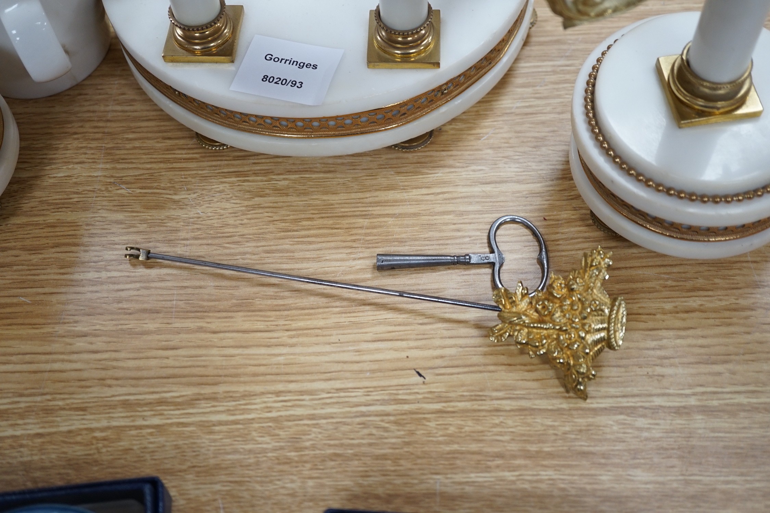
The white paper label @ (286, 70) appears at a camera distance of 48.7 centimetres.
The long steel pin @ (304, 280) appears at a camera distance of 47.6 centimetres.
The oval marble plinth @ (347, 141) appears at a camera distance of 49.5 centimetres.
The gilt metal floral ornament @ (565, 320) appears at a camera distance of 44.6 centimetres.
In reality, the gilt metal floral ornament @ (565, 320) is 5.6 centimetres wide.
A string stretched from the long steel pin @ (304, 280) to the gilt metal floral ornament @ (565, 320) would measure 11.4 centimetres.
